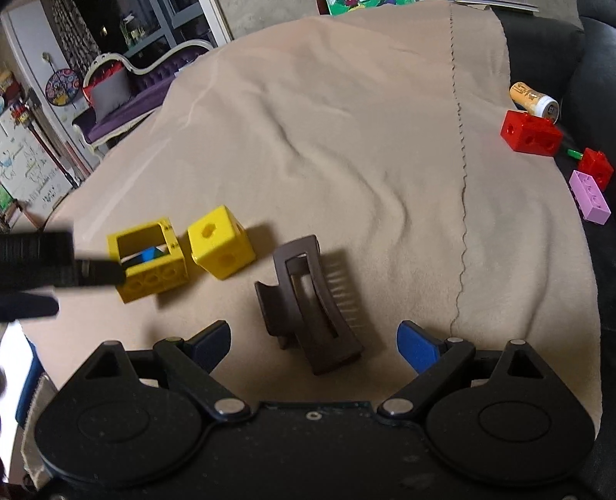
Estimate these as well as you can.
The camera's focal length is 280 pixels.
> Where along the depth axis is the spot at (340, 352), counting from the camera?
14.2cm
> Where along the depth axis is the spot at (350, 205), counting from the camera?
22.3cm
> Where along the depth axis is the spot at (190, 383), counting from the camera?
6.2cm
> Where along the depth axis is the spot at (112, 370), counting from the camera?
6.7cm
> Where along the depth axis is the spot at (115, 138), counting from the camera?
191.6cm
